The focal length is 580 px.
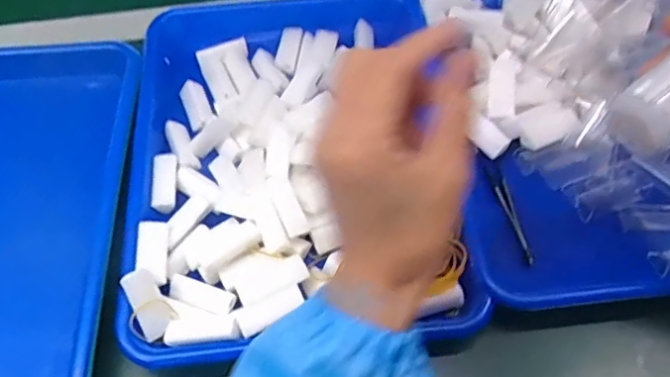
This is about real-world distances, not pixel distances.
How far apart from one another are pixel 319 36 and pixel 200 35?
0.378 ft

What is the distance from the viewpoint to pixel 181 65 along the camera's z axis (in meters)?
0.524

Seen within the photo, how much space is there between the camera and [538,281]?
1.293 feet

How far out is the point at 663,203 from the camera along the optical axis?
1.397ft

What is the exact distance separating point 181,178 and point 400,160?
24.0 cm

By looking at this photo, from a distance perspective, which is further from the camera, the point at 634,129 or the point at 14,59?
the point at 14,59

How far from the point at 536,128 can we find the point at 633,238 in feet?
0.353

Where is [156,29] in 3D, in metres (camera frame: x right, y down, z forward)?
(-0.160, -0.142, 0.514)

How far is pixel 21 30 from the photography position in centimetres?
56.4

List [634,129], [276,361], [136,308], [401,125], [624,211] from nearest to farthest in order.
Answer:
[401,125] < [276,361] < [634,129] < [136,308] < [624,211]

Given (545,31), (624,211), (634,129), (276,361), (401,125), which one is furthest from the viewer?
(545,31)

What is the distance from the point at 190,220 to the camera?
42.6 cm

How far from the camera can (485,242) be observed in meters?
0.410

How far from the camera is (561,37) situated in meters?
0.472

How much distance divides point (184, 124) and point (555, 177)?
303 mm

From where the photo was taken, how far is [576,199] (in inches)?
17.13

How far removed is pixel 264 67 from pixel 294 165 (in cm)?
11.8

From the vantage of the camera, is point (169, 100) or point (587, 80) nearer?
point (587, 80)

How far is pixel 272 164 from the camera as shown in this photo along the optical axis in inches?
16.90

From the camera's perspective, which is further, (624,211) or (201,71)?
(201,71)

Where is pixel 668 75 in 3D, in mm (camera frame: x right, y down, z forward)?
(183, -62, 320)

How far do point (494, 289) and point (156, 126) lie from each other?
0.975 ft

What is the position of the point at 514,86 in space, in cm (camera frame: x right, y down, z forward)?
(14.4, -8.2, 46.4)
